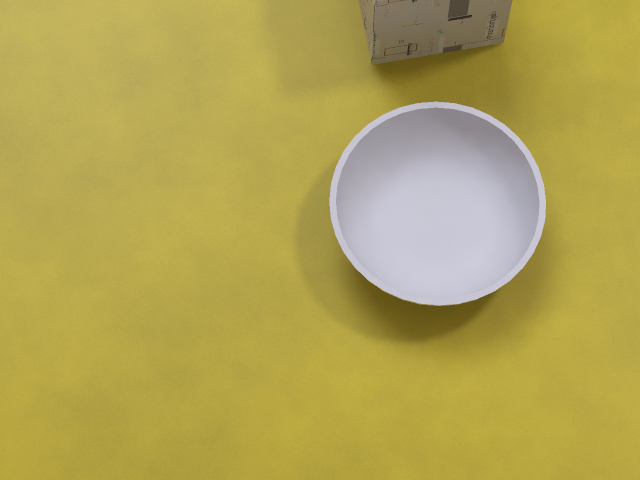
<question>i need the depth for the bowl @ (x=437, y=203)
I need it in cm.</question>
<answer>89.6</answer>
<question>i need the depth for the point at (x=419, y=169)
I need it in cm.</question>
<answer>90.1</answer>
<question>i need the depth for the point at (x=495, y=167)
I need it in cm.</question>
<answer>89.4</answer>
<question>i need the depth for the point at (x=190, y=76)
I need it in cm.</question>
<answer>92.2</answer>
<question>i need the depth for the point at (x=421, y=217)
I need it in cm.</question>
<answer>89.3</answer>
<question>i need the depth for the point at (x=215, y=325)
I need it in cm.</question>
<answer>88.1</answer>
